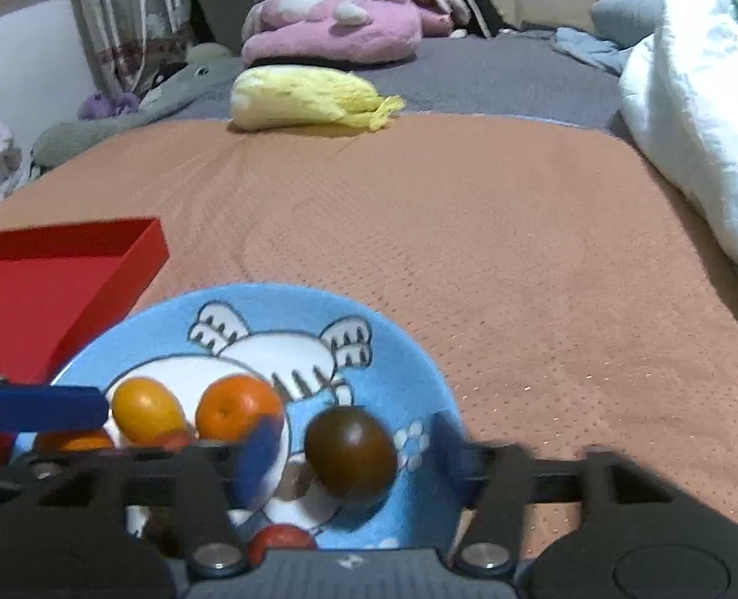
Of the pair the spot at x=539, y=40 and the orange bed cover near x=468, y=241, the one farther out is the spot at x=539, y=40.
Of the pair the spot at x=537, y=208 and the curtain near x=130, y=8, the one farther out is the curtain near x=130, y=8.
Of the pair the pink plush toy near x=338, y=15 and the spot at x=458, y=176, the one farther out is the pink plush toy near x=338, y=15.
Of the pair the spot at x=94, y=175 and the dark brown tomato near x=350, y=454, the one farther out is the spot at x=94, y=175.
